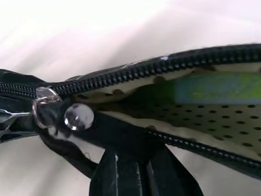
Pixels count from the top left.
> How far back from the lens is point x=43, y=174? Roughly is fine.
16 cm.
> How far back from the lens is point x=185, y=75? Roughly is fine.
7 cm.
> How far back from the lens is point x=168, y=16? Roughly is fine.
24 cm.
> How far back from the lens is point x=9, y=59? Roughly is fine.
26 cm.
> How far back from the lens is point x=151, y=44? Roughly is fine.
22 cm.
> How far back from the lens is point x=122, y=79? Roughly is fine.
7 cm.
